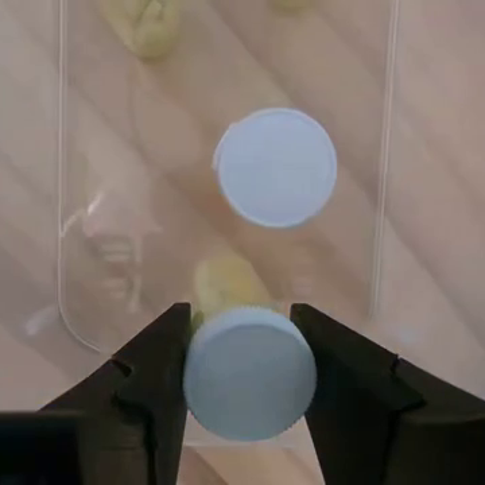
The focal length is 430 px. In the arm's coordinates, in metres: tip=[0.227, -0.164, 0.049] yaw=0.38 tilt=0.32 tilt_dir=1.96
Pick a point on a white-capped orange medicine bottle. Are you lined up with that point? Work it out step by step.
White-capped orange medicine bottle: pixel (247, 371)
Where the gripper would land: (245, 319)
Error right in the picture ≈ -0.001 m
Error up in the picture ≈ -0.004 m
Picture right, in the arm's axes = (cos(yaw), sin(yaw)) = (cos(0.38), sin(0.38)) = (0.929, 0.371)
Picture up, in the arm's axes = (-sin(yaw), cos(yaw)) = (-0.371, 0.929)
Move = error right * picture right + error up * picture up = -0.001 * (0.929, 0.371) + (-0.004) * (-0.371, 0.929) = (0.001, -0.004) m
Goal = tip + move = (0.227, -0.164) + (0.001, -0.004) = (0.228, -0.168) m
Length of the move = sqrt(0.001^2 + (-0.004)^2) = 0.004 m
Lined up (within 0.02 m)? 0.004 < 0.02, so yes
